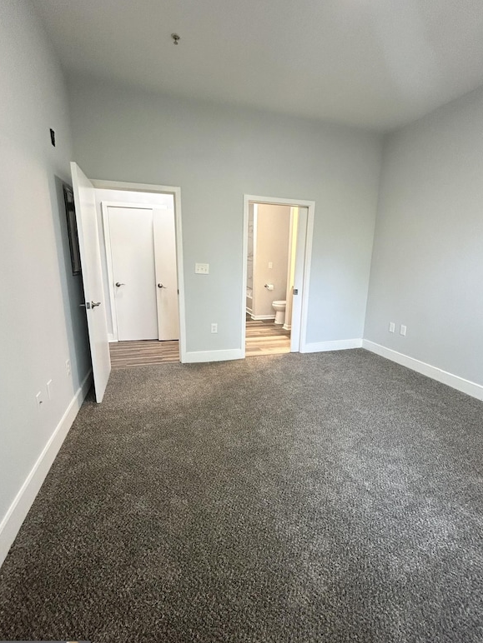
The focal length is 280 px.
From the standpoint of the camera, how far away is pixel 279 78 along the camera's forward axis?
2.60 m

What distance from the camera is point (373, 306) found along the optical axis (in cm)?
407

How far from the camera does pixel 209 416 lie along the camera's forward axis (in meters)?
2.45

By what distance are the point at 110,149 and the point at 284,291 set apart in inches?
175

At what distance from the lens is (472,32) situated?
1.95 metres

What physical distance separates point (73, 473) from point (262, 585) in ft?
4.28

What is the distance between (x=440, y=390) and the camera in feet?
9.61

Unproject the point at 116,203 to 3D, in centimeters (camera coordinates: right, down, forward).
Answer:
(-184, -174, 424)

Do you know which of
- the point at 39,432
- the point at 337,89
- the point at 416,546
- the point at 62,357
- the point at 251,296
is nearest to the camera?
the point at 416,546

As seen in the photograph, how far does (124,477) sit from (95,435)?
0.58m

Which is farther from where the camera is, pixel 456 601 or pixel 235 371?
pixel 235 371

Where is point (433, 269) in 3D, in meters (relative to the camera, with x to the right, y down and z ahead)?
(2.22, -0.60, 3.18)

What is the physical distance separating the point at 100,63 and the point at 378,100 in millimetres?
2681

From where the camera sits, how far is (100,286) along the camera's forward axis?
120 inches

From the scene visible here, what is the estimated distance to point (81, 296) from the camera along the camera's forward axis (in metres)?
2.90

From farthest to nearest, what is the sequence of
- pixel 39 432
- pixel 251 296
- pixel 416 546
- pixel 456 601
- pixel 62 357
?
1. pixel 251 296
2. pixel 62 357
3. pixel 39 432
4. pixel 416 546
5. pixel 456 601

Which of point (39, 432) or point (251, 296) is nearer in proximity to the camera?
point (39, 432)

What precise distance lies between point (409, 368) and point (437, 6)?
3.26 m

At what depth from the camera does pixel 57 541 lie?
136 centimetres

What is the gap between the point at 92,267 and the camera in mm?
2712

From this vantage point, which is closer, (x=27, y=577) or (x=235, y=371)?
(x=27, y=577)

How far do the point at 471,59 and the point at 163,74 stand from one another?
2616 millimetres

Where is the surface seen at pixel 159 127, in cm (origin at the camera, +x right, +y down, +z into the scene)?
(-86, -205, 302)
